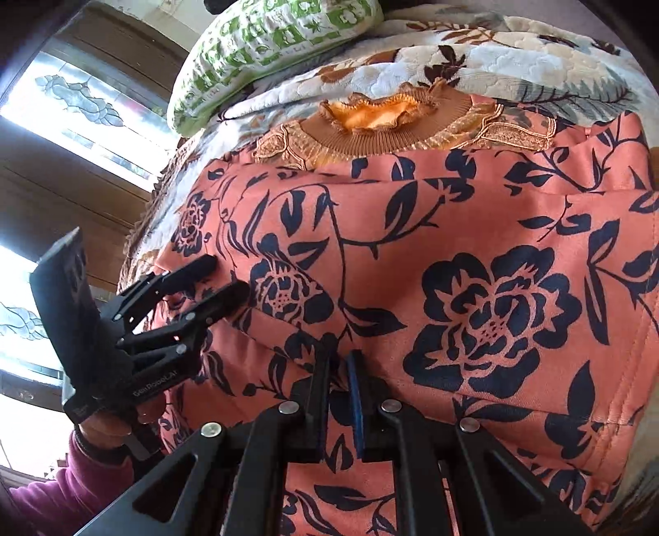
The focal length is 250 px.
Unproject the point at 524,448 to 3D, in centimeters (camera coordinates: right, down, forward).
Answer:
(8.6, 7.1, 7.3)

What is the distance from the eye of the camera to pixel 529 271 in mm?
93

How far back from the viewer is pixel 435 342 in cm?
11.0

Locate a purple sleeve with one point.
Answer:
[61,490]

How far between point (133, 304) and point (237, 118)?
1.224 ft

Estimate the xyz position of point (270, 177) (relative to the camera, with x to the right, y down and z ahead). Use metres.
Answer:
(-0.050, -0.089, 0.181)

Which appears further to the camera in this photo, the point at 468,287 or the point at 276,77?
the point at 276,77

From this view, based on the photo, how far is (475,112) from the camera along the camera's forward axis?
13.0 centimetres

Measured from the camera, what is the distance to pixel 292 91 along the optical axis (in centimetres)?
24.5

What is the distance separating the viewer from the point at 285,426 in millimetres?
70

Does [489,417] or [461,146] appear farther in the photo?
[461,146]

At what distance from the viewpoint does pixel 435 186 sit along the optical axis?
0.374 feet

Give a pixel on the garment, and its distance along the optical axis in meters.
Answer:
[473,247], 0.106 meters

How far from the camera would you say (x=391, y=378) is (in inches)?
4.55

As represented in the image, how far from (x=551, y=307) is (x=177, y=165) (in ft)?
2.328

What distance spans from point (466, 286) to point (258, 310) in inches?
4.90

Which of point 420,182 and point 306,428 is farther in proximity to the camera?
point 420,182

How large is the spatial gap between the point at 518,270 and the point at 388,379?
8.3cm

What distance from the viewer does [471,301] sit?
10.6cm
